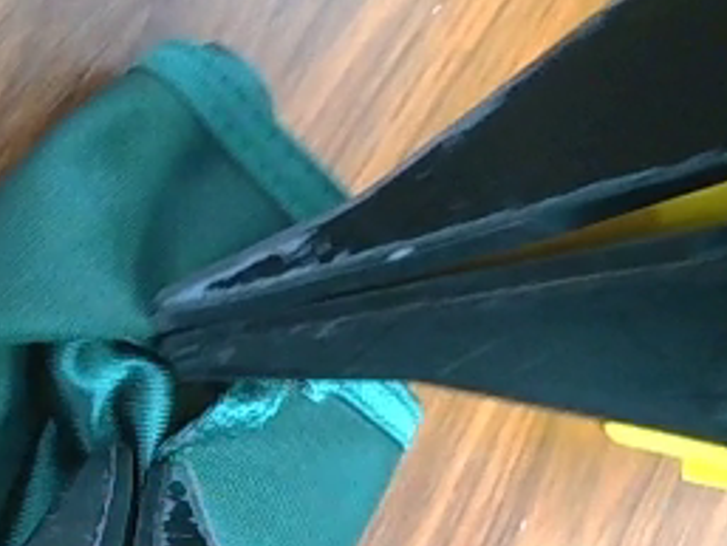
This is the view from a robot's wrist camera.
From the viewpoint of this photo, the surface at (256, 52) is 7.5 inches away.
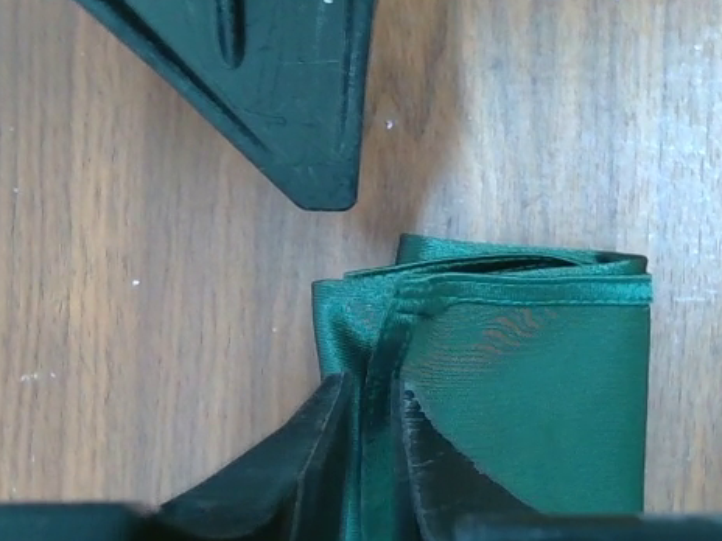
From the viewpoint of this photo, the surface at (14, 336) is 8.2 inches away.
